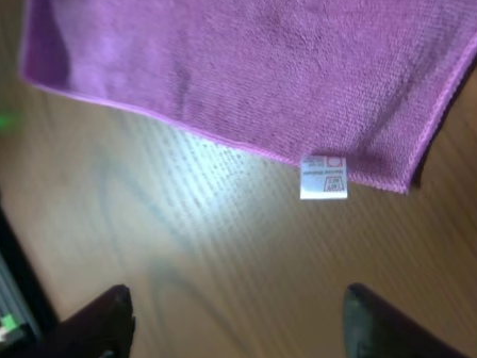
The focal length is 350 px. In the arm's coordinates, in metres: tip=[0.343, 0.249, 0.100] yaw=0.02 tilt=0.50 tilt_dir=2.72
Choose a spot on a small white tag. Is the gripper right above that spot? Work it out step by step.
Small white tag: pixel (323, 168)
Spot straight below the gripper: (323, 207)
Gap right in the image ≈ 0.005 m
Gap up in the image ≈ 0.027 m
Image right, in the arm's axes = (cos(yaw), sin(yaw)) = (cos(0.02), sin(0.02)) = (1.000, 0.020)
Image up, in the arm's axes = (-sin(yaw), cos(yaw)) = (-0.020, 1.000)
Move = gap right * image right + gap up * image up = 0.005 * (1.000, 0.020) + 0.027 * (-0.020, 1.000) = (0.004, 0.027) m
New position = tip + move = (0.343, 0.249) + (0.004, 0.027) = (0.347, 0.276) m
Distance to move = sqrt(0.004^2 + 0.027^2) = 0.027 m
Lined up (within 0.02 m)? 0.027 >= 0.02, so no
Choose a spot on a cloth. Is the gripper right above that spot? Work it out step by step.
Cloth: pixel (296, 75)
Spot straight below the gripper: (323, 207)
Gap right in the image ≈ -0.018 m
Gap up in the image ≈ 0.070 m
Image right, in the arm's axes = (cos(yaw), sin(yaw)) = (cos(0.02), sin(0.02)) = (1.000, 0.020)
Image up, in the arm's axes = (-sin(yaw), cos(yaw)) = (-0.020, 1.000)
Move = gap right * image right + gap up * image up = -0.018 * (1.000, 0.020) + 0.070 * (-0.020, 1.000) = (-0.019, 0.070) m
New position = tip + move = (0.343, 0.249) + (-0.019, 0.070) = (0.324, 0.319) m
Distance to move = sqrt((-0.019)^2 + 0.070^2) = 0.073 m
Lined up (within 0.02 m)? 0.073 >= 0.02, so no
